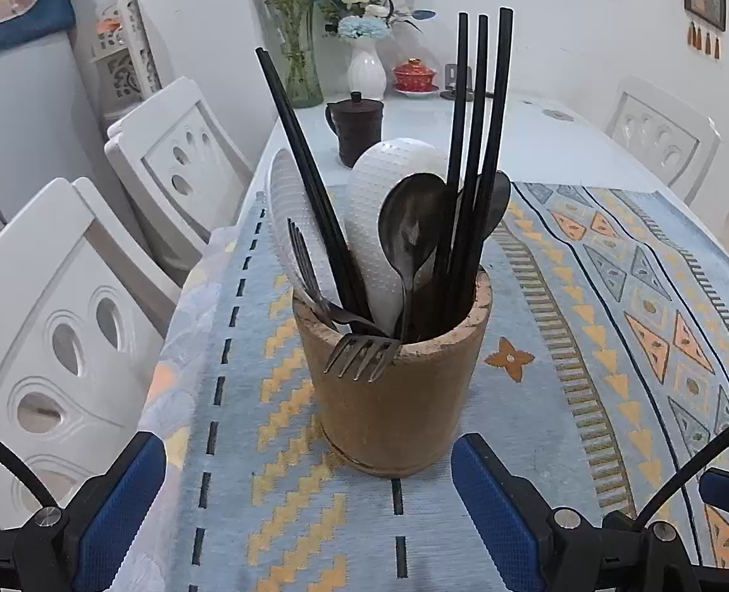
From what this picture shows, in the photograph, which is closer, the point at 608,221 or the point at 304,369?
the point at 304,369

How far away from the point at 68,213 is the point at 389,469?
34.2 cm

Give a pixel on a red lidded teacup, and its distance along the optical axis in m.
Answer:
[414,77], 0.849 m

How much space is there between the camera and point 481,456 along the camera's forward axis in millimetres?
97

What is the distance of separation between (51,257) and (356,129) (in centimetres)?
43.6

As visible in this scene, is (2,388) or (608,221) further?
(608,221)

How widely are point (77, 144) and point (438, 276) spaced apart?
1073 millimetres

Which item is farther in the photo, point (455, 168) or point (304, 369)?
point (304, 369)

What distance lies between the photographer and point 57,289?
252 millimetres

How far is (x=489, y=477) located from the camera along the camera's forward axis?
0.287 ft

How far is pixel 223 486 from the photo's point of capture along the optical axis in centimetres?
21.9

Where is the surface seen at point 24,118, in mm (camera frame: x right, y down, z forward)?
(-752, -448, 570)

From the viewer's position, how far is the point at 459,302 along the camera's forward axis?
0.184 metres

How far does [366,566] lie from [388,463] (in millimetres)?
64

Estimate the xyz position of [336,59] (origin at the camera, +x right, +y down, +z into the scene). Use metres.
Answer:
(-0.047, -0.600, 0.852)

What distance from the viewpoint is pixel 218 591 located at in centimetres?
16.7

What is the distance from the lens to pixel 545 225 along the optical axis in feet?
1.489

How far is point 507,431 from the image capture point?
251 millimetres
